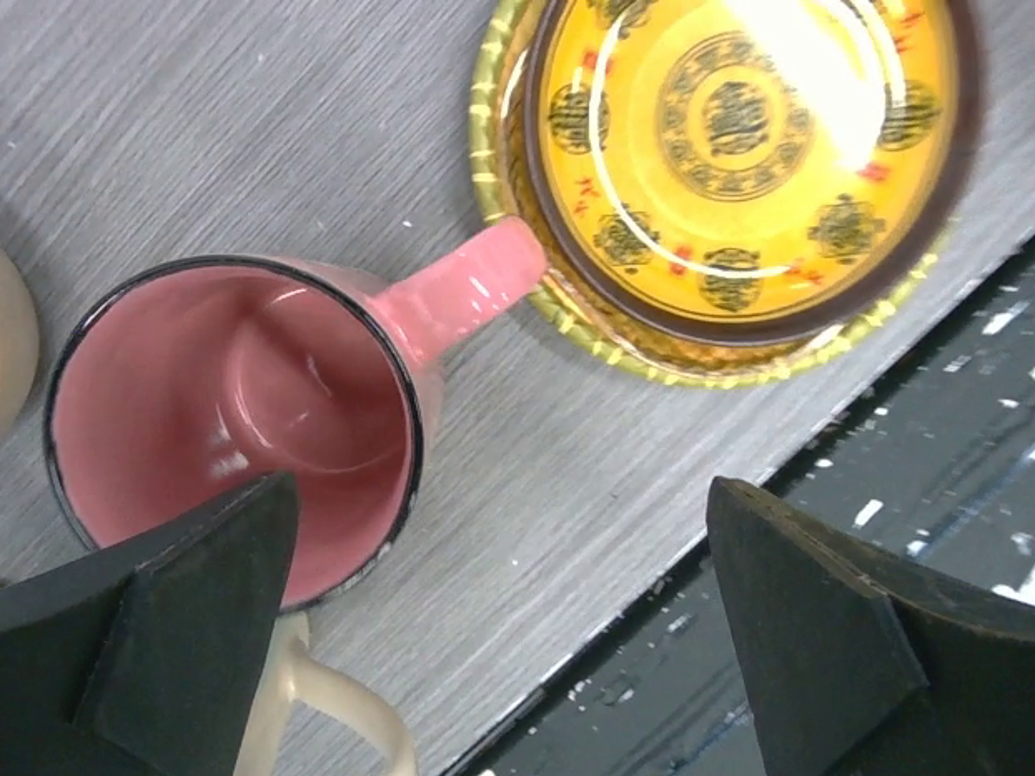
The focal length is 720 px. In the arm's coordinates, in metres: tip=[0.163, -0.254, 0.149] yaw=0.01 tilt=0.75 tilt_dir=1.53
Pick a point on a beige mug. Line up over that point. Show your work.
Beige mug: at (298, 681)
Where the gripper would land: (487, 406)
Offset right in the image ~ -0.065 m
Offset up in the image ~ -0.085 m
Image right, in the arm's axes = (cos(yaw), sin(yaw)) = (cos(0.01), sin(0.01)) = (1.000, 0.010)
Image up, in the arm's axes = (-sin(yaw), cos(yaw)) = (-0.010, 1.000)
Move = offset right * image right + offset up * image up = -0.065 * (1.000, 0.010) + (-0.085) * (-0.010, 1.000) = (-0.064, -0.086) m
Target = tip + move = (0.163, -0.254) + (-0.064, -0.086) = (0.099, -0.340) m
Distance to move = sqrt((-0.064)**2 + (-0.086)**2) = 0.107 m
Lined up to begin with (within 0.02 m)? 0.107 >= 0.02, so no
